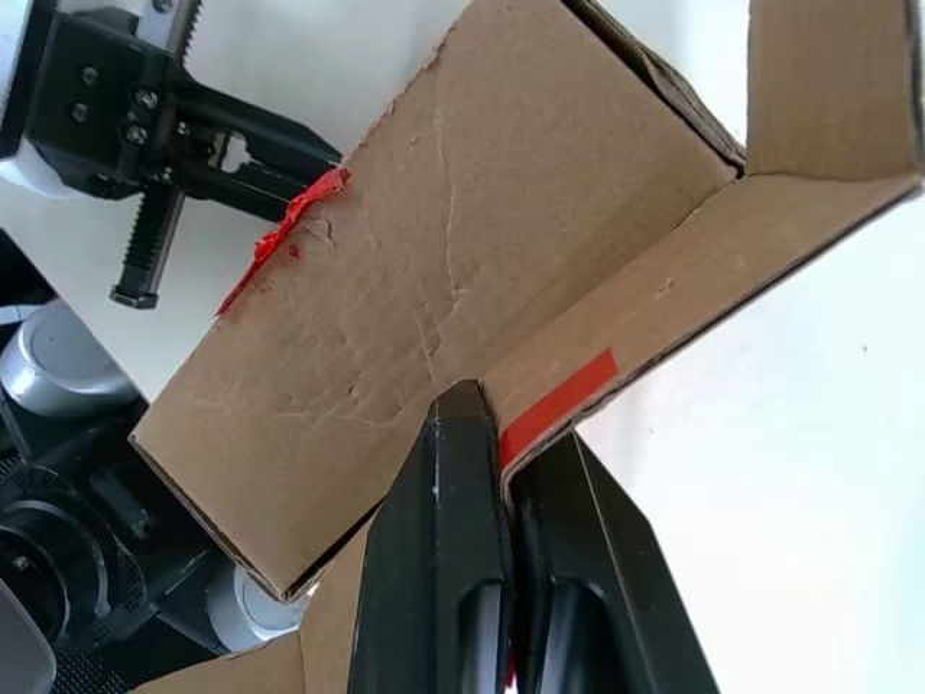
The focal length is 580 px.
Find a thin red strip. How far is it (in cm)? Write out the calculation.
Location: (557, 401)
Edges: (501, 452), (614, 357)
Size in pixels = √((614 - 501)² + (452 - 357)²) = 148 px
True size ≈ 1.7 cm
Distance from the camera = focal length · true size / size in pixels = 580 · 1.7 / 148 = 6.7 cm
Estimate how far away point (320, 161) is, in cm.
17.2
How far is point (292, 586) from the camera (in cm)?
12.2
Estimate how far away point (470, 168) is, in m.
0.10
